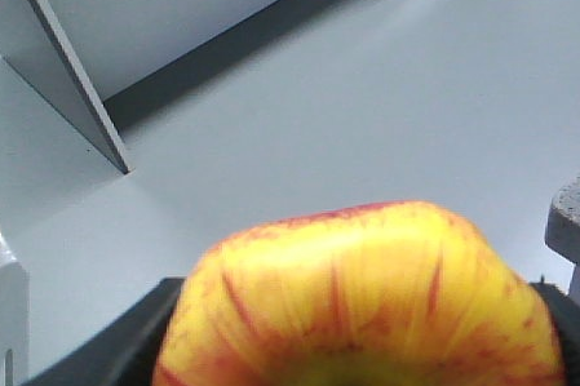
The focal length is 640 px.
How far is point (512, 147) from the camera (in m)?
1.60
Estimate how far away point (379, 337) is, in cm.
8.7
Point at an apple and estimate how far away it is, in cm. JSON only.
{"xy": [357, 355], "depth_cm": 8.7}
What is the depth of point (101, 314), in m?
1.37
